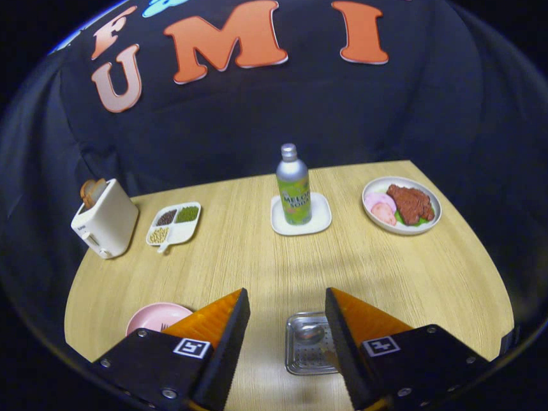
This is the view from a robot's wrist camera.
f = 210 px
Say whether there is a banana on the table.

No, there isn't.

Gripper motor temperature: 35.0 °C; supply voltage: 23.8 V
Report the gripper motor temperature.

35.0 °C

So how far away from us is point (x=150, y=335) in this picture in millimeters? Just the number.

63

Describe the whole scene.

A light wooden table holds a toaster with bread in it, a divided white dish, a green and silver bottle on a white dish, a plate of food, a pink plate and a shiny metal tray. Two black and orange gripper fingers reach in from the bottom of the view. Behind the table hangs a dark cloth with colorful letters on it.

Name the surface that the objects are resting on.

A light wooden table

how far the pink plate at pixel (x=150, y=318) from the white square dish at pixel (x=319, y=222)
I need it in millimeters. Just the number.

441

